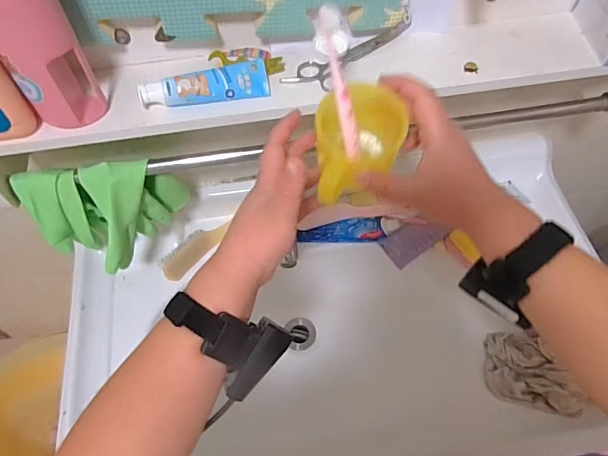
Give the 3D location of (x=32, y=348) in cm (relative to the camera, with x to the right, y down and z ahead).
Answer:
(-61.7, 27.3, 103.9)

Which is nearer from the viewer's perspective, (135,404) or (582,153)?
(135,404)

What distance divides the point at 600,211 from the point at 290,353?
0.803 m

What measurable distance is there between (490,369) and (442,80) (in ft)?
1.354

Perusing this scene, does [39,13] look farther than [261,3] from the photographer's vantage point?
No

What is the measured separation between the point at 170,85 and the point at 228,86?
0.192 ft

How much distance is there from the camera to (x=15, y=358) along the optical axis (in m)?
1.010

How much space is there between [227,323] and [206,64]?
0.317 metres

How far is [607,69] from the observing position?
51.6cm

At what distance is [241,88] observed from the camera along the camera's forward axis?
48.1 cm

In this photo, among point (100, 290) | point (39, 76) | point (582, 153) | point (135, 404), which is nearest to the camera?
point (135, 404)

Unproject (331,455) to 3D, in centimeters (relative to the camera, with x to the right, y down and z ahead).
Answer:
(4.7, 39.0, 78.7)

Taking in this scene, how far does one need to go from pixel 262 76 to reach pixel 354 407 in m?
0.579

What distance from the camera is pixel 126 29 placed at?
1.588 ft

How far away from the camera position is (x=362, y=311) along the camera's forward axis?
2.647 feet

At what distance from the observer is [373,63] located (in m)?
0.508

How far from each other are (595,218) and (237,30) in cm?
97.6

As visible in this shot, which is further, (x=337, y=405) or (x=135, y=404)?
(x=337, y=405)

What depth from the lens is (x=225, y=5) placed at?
0.454m

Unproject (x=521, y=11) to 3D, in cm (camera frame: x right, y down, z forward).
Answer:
(25.6, -25.4, 53.7)

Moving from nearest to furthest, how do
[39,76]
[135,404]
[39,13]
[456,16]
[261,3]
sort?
[135,404] < [39,13] < [39,76] < [261,3] < [456,16]

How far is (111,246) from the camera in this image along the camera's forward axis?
1.873 ft

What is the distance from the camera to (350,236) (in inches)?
30.21
